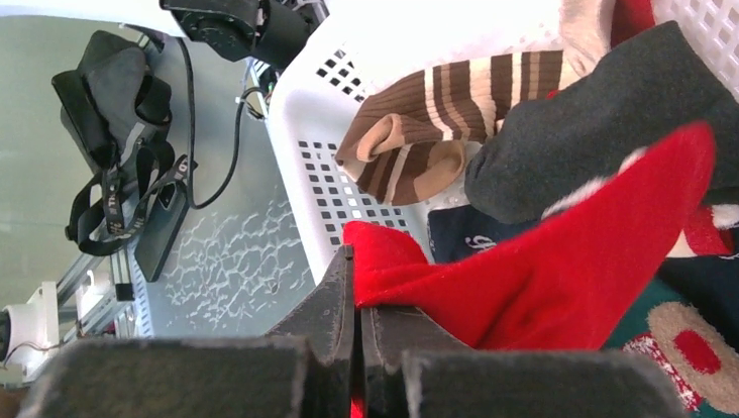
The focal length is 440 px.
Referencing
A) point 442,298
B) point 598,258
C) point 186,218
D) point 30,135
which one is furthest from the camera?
point 30,135

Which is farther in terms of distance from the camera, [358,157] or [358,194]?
[358,194]

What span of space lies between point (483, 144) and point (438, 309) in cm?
21.6

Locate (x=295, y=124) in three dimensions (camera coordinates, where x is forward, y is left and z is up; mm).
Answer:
(340, 58, 66)

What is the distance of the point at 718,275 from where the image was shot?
21.2 centimetres

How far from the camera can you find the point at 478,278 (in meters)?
0.099

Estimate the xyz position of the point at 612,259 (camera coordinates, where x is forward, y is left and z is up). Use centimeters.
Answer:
(13.0, -7.2, -1.5)

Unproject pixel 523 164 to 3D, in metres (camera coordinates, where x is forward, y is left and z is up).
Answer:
(0.248, -0.087, 0.026)

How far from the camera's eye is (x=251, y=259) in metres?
0.495

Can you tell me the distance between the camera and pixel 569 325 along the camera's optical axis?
112 mm

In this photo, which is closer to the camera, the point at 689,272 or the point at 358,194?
the point at 689,272

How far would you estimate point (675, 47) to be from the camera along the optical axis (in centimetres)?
20.7

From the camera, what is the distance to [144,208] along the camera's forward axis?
63.9 cm

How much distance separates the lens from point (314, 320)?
0.277ft

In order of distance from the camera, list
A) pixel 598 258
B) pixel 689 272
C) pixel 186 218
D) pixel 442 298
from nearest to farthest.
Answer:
pixel 442 298 → pixel 598 258 → pixel 689 272 → pixel 186 218

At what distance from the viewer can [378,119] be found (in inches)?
12.50

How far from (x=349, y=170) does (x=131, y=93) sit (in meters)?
0.457

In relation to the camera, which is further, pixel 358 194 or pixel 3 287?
pixel 3 287

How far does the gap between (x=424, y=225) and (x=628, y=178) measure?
8.59 inches

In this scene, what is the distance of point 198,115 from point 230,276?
9.58 inches

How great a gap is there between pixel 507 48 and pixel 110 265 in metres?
0.702

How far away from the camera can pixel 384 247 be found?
13.2cm

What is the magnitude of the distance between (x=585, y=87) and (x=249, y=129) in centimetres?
39.0
